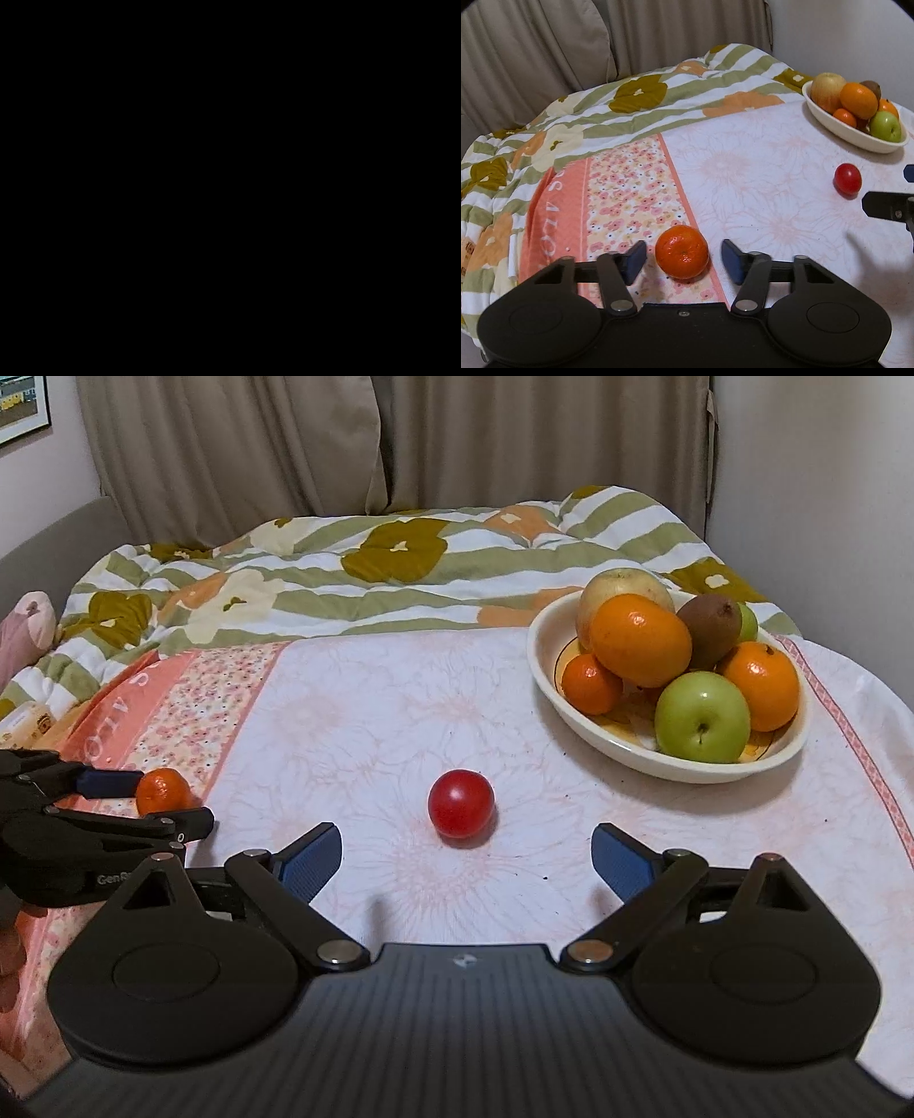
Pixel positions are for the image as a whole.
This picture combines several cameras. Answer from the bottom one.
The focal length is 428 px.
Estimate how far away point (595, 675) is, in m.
0.234
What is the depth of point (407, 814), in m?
0.220
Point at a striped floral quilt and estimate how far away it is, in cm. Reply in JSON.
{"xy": [400, 565], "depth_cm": 86.3}
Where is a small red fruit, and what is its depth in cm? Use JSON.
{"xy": [462, 804], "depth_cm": 19.6}
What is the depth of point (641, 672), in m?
0.210
